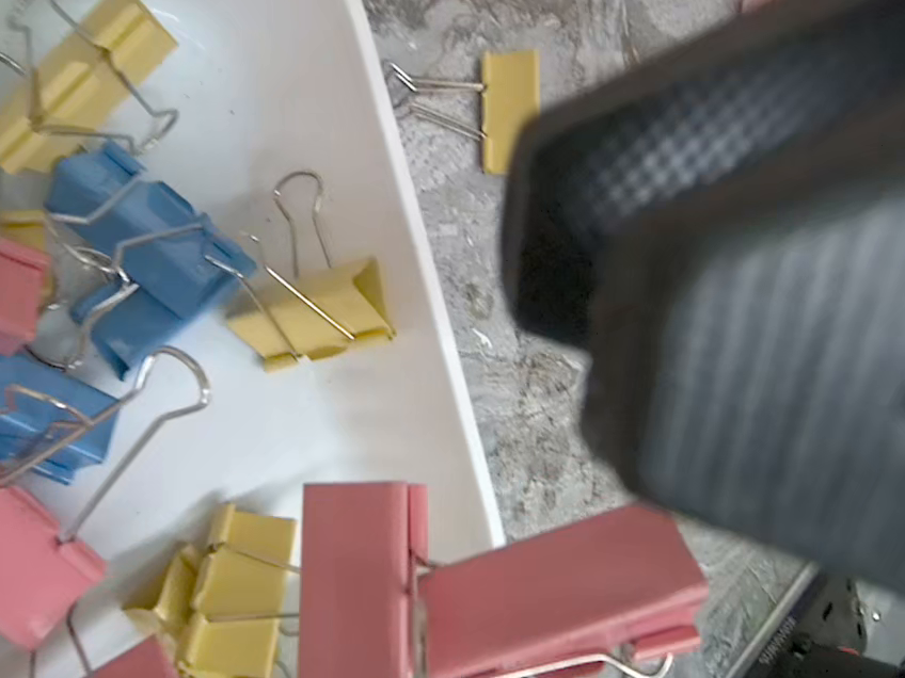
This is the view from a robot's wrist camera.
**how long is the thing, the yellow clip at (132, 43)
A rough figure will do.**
approximately 55 mm

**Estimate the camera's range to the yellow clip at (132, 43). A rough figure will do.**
approximately 185 mm

